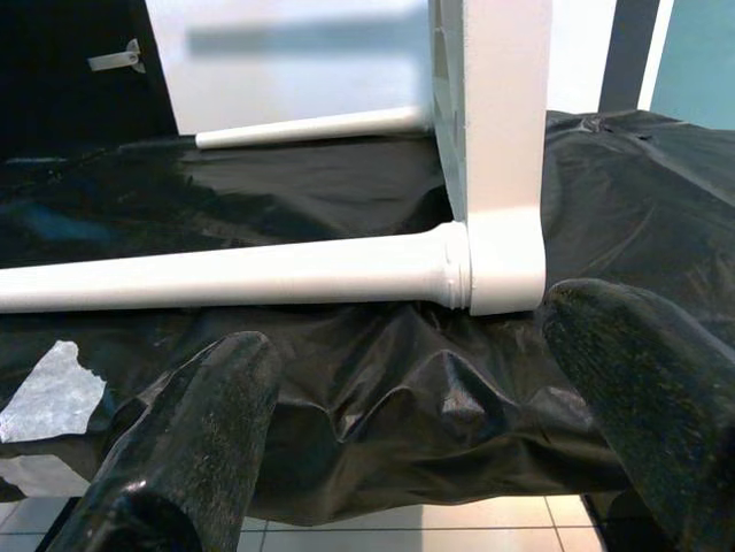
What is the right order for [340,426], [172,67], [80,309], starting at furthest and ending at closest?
[172,67] → [80,309] → [340,426]

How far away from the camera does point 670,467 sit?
66 millimetres

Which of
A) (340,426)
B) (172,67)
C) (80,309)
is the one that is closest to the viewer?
(340,426)

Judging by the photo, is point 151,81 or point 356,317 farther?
point 151,81

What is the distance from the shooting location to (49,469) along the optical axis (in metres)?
0.210

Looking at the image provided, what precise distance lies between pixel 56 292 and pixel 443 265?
0.219 m

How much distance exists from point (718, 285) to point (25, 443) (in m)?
0.328

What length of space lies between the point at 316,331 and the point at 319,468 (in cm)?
6.8

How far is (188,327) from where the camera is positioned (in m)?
0.254

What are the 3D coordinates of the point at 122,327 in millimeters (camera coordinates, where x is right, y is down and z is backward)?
(-139, 32, -259)

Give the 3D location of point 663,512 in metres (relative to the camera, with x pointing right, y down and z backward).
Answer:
(0.044, 0.036, -0.069)

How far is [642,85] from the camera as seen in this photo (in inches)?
31.90

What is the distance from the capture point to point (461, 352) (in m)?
0.210

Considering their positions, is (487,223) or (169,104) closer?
(487,223)

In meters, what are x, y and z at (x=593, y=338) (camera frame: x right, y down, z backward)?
(0.041, 0.013, -0.084)

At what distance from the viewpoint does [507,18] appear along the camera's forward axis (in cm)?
19.4

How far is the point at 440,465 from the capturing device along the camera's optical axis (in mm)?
193

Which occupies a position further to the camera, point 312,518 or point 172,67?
point 172,67

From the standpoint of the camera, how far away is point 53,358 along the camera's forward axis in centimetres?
23.8

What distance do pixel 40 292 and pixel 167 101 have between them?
0.678 m

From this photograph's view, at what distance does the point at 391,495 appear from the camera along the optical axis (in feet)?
0.670

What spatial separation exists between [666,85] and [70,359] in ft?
3.156
